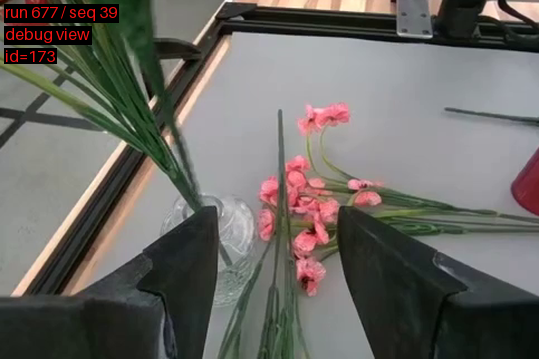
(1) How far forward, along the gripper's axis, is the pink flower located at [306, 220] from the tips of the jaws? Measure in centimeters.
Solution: 19
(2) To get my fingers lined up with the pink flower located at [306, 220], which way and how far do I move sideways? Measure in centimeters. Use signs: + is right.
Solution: 5
